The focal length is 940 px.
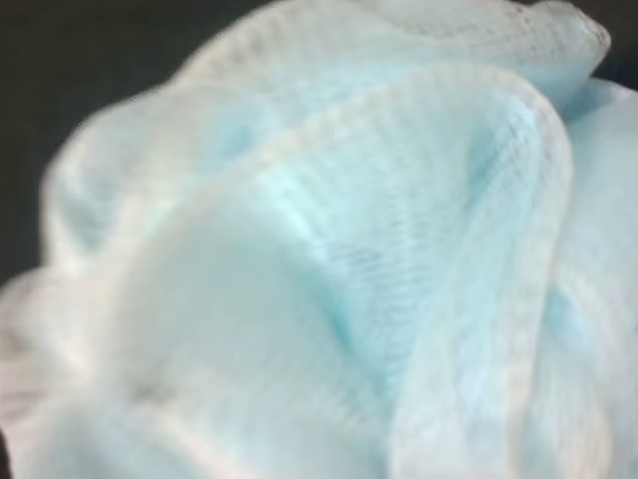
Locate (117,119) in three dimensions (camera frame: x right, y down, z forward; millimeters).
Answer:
(-46, -27, 214)

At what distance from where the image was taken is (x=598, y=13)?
0.218 meters

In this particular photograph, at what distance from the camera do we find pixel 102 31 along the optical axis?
222mm

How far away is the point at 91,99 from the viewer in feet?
0.739

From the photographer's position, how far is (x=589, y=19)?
21.8 centimetres

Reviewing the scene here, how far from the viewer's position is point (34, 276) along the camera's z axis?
234 mm

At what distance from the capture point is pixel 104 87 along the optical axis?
22.4 centimetres

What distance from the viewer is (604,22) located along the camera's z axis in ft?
0.718

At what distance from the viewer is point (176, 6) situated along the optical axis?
0.220 metres

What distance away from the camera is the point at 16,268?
9.23 inches
